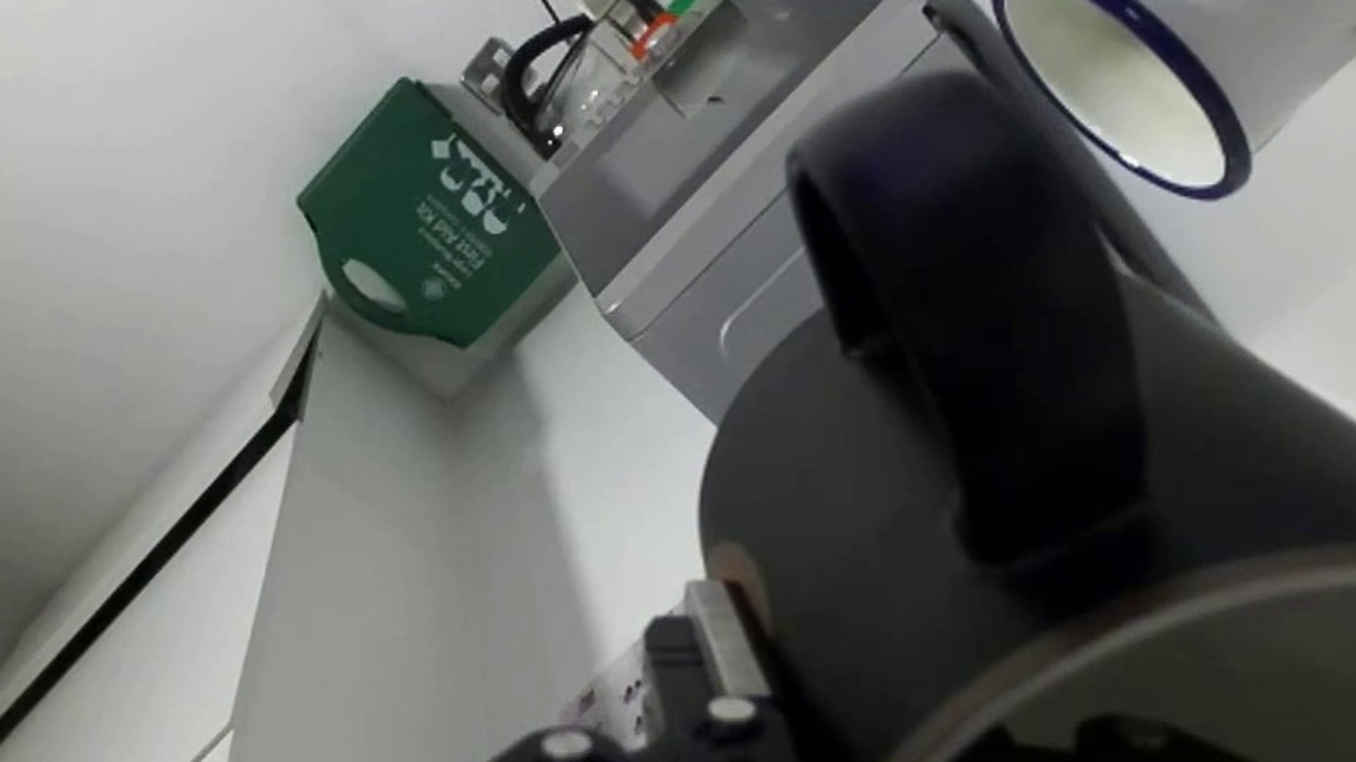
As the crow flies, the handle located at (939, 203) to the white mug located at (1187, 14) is 9.2 inches.
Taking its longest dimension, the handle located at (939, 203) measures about 1.9 inches.
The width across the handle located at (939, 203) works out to 0.8 inches.
